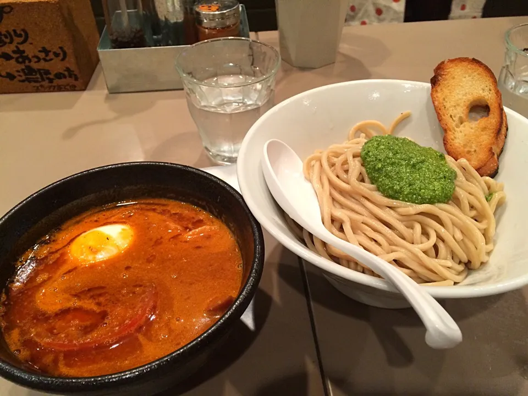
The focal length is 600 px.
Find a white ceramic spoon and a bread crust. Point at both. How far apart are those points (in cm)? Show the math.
White ceramic spoon: at (311, 221), depth ~ 36.2 cm
Bread crust: at (457, 108), depth ~ 42.5 cm
Offset in the image plane ~ 13.3 cm
Depth offset = 42.5 - 36.2 = 6.3 cm
Distance = sqrt(offset in the image plane**2 + depth offset**2) = sqrt(13.3**2 + 6.3**2) = 14.7 cm
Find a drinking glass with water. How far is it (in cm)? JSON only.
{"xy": [227, 90], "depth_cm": 49.7}
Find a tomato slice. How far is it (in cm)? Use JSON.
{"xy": [114, 335], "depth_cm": 32.7}
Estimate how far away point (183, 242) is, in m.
0.376
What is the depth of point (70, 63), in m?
0.584
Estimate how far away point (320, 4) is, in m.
0.586
